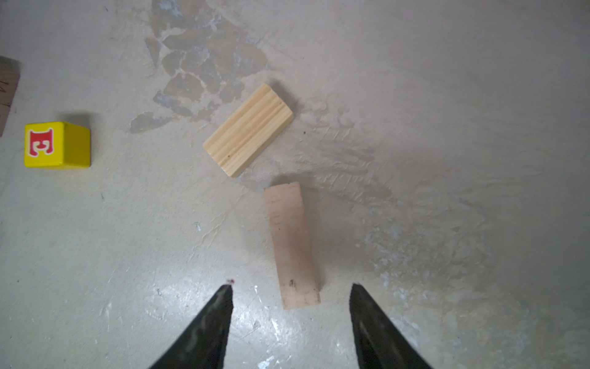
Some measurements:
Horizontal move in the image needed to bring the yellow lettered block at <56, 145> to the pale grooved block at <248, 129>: right.
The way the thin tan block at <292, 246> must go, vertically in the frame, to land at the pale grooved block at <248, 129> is up.
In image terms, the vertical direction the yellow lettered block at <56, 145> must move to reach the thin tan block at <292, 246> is down.
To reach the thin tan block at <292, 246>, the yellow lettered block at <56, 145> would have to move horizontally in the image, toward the right.
